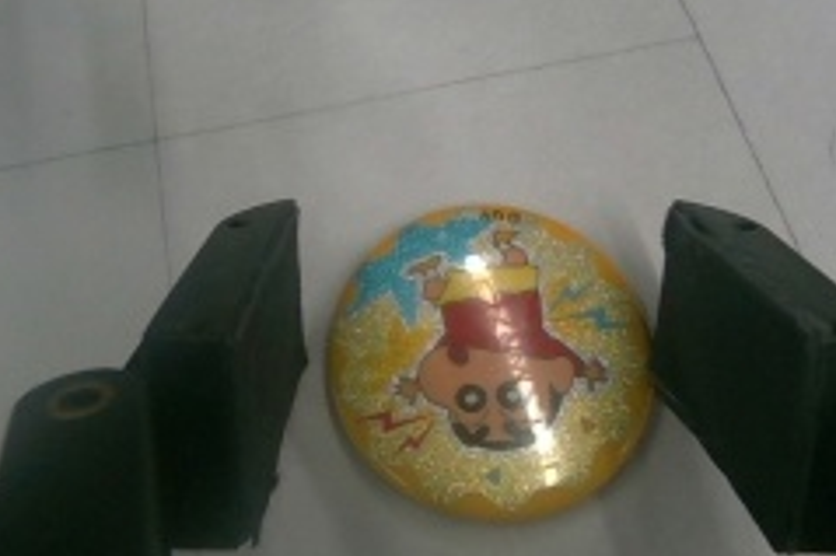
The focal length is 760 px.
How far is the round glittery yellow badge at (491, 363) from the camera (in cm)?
9.9
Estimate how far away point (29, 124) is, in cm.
12.1
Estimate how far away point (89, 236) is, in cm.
11.3
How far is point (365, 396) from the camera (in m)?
0.098
